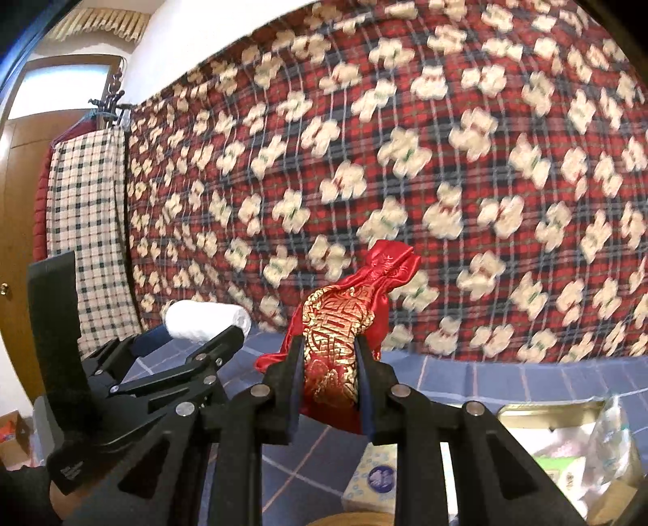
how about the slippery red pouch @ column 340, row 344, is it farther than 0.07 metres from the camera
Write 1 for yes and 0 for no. 1
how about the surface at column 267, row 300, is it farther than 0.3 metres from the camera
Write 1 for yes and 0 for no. 1
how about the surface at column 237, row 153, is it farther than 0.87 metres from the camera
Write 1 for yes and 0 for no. 0
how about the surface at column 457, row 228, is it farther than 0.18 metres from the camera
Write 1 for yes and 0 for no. 1
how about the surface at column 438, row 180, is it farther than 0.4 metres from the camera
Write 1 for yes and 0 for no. 0
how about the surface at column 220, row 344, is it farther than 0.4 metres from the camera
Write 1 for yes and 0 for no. 0
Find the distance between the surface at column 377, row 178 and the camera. Roughly 0.34 metres
